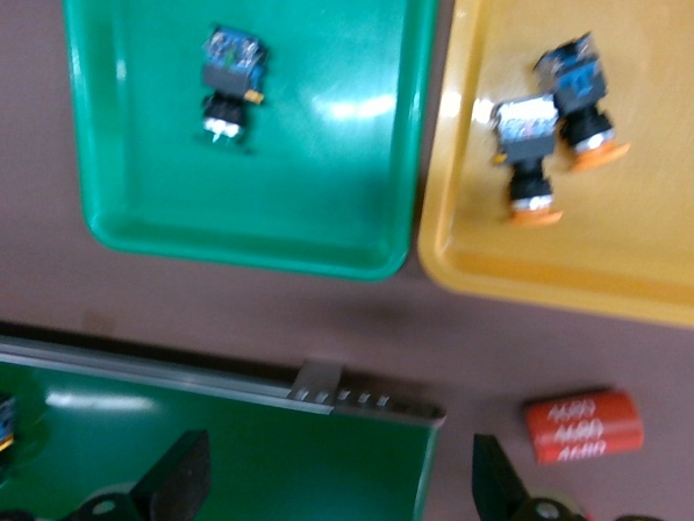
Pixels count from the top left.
Q1. To drag the yellow tray @ 646,243 toward the middle of the image, which side of it do you hold, right or left?
1: left
2: right
A1. 1: left

Q2. If this photo were printed and then turned round through a full circle, which side would the yellow tray @ 646,243 be on, left or right?
1: left
2: right
A2. 2: right

